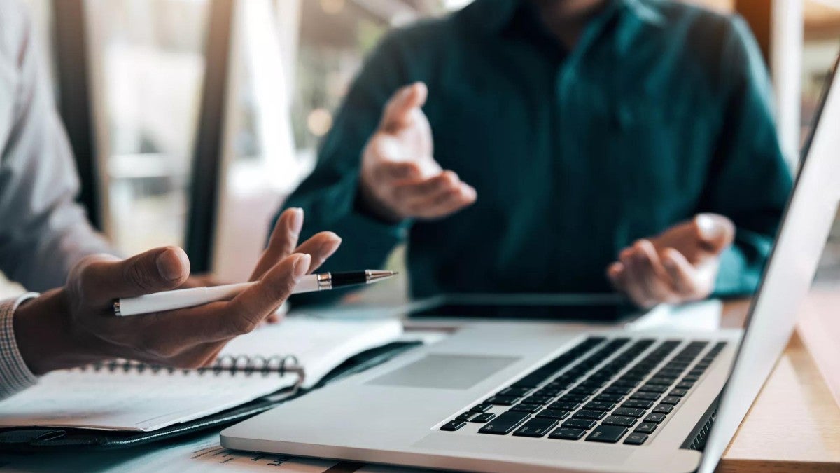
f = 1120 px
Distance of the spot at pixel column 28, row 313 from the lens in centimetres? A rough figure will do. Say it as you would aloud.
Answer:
Seventy-one centimetres.
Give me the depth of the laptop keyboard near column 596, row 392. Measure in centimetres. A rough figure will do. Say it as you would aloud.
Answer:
Sixty-nine centimetres.
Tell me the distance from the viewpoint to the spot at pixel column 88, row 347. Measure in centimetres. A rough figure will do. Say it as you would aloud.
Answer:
Sixty-nine centimetres.
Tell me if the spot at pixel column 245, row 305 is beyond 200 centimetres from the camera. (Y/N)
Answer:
N.
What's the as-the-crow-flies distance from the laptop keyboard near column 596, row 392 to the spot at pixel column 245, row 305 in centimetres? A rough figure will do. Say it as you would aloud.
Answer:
Twenty-two centimetres.
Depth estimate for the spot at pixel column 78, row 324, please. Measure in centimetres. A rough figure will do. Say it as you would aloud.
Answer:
Sixty-eight centimetres.
